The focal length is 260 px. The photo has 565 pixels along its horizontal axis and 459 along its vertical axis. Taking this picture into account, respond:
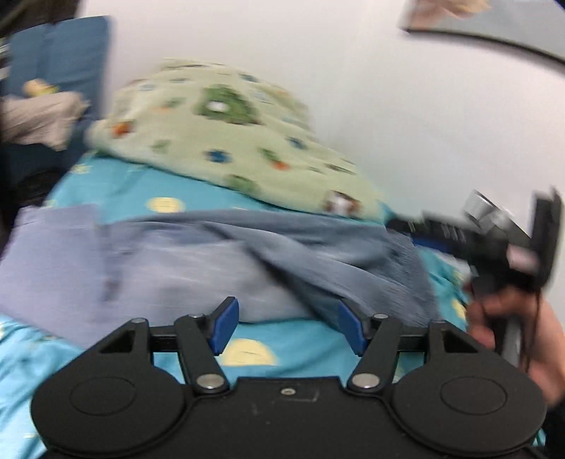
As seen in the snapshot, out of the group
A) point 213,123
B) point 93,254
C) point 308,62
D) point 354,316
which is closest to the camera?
point 354,316

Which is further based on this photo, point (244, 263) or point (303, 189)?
point (303, 189)

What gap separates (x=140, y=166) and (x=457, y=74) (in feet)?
3.205

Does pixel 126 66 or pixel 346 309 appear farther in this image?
pixel 126 66

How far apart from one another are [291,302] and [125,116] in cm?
62.1

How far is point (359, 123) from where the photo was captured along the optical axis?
1.107 m

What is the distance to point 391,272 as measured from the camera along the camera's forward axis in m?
0.469

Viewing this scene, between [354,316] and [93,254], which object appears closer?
[354,316]

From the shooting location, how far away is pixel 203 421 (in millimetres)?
45

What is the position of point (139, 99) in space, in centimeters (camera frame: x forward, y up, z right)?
(57.7, 40.7, -42.3)

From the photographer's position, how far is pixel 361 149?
1.091 metres

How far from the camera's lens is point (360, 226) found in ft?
1.757

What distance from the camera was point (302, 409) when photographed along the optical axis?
51 millimetres

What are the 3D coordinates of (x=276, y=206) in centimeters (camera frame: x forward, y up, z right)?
(62.6, 8.9, -2.9)

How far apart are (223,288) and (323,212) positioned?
0.384 meters

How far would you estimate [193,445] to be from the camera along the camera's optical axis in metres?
0.038

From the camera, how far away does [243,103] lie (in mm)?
674

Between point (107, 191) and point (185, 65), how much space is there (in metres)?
0.612

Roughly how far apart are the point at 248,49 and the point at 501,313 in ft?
4.069

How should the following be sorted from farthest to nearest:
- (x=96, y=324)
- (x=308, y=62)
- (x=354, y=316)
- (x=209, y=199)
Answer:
(x=308, y=62) > (x=209, y=199) > (x=96, y=324) > (x=354, y=316)

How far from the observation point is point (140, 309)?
9.65 inches

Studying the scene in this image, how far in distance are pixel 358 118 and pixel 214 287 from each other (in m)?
1.110

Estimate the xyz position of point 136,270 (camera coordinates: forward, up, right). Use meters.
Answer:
(0.294, -0.035, -0.194)
